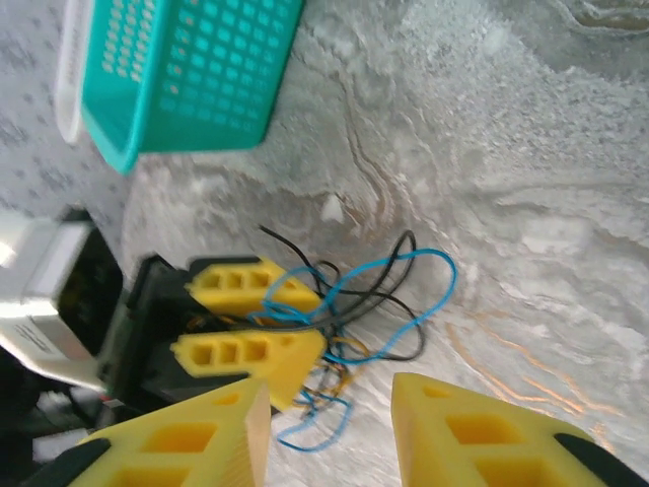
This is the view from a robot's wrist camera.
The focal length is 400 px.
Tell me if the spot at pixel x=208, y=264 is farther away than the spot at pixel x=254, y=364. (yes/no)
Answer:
Yes.
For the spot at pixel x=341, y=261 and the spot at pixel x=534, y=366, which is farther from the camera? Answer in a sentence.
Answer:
In terms of distance to the camera, between the spot at pixel x=341, y=261 and the spot at pixel x=534, y=366 the larger belongs to the spot at pixel x=341, y=261.
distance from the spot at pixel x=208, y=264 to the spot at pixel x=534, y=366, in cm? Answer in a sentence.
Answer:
The spot at pixel x=208, y=264 and the spot at pixel x=534, y=366 are 15.9 centimetres apart.
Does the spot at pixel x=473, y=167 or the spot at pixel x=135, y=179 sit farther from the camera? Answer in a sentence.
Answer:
Of the spot at pixel x=473, y=167 and the spot at pixel x=135, y=179, the more remote from the camera is the spot at pixel x=135, y=179.
